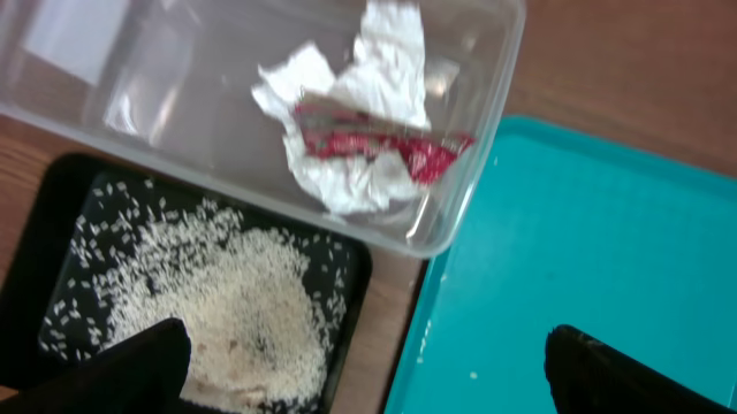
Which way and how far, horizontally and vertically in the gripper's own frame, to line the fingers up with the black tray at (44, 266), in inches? 11.0 in left, 4.5 in down
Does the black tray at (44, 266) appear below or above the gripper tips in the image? above
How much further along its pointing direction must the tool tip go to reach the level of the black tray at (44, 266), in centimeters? 19.3 cm
